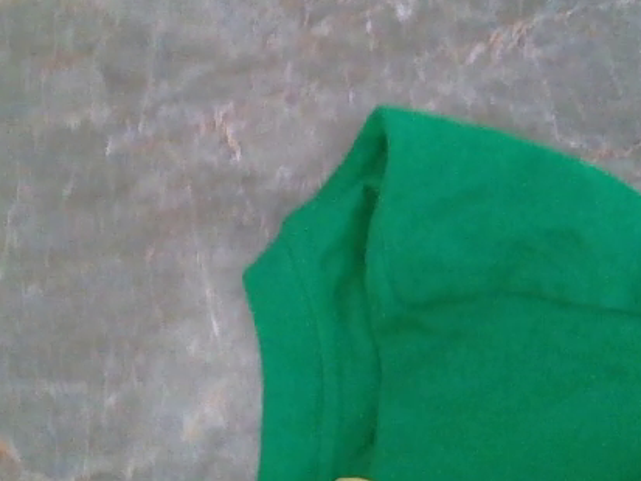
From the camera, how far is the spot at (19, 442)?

20 centimetres from the camera.

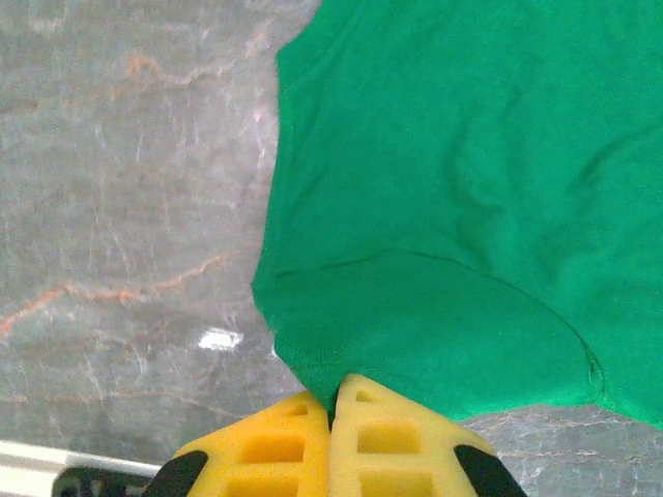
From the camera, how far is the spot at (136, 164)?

26 centimetres from the camera.

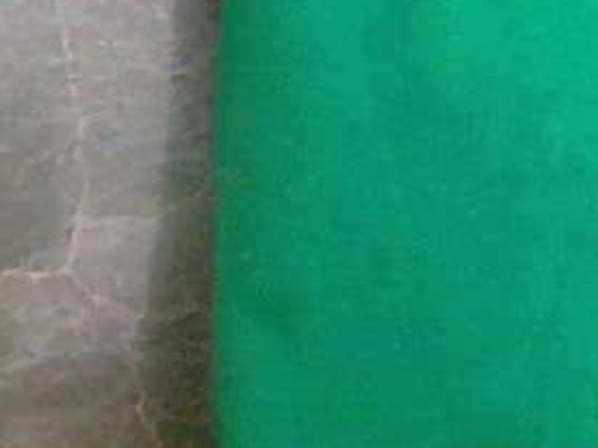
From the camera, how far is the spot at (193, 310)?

10 centimetres from the camera.

